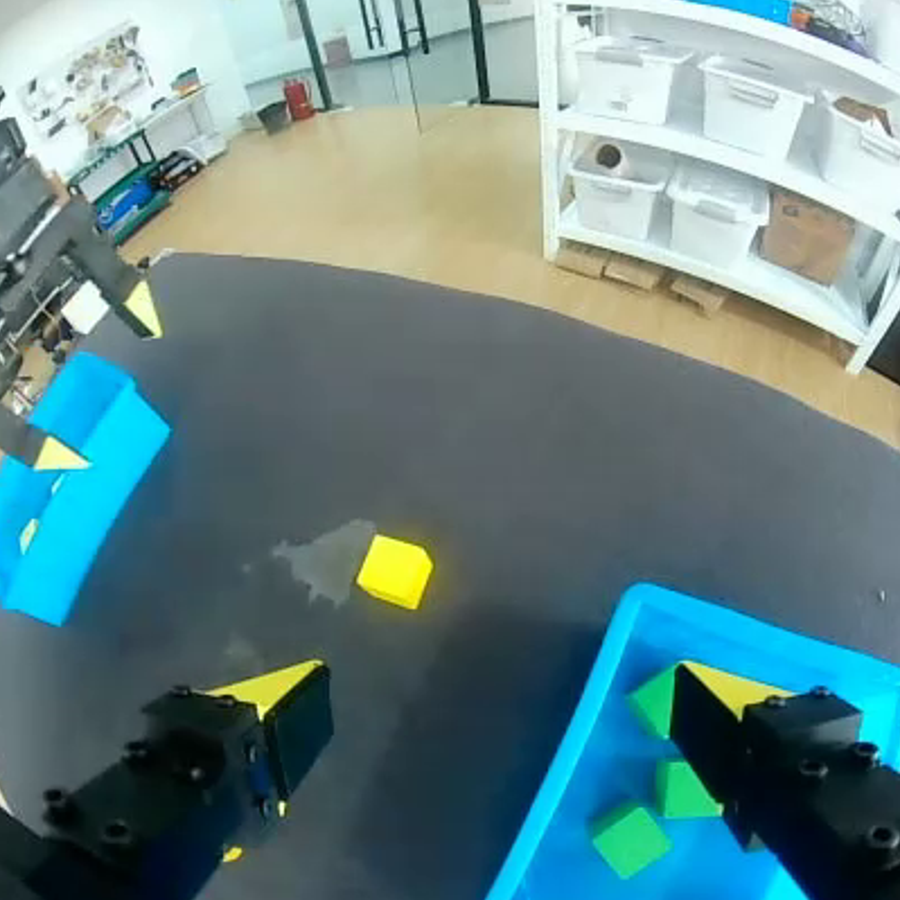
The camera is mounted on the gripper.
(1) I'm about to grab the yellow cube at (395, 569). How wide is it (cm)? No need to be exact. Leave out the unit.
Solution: 4
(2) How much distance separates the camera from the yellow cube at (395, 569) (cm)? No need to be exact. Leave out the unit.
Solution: 25
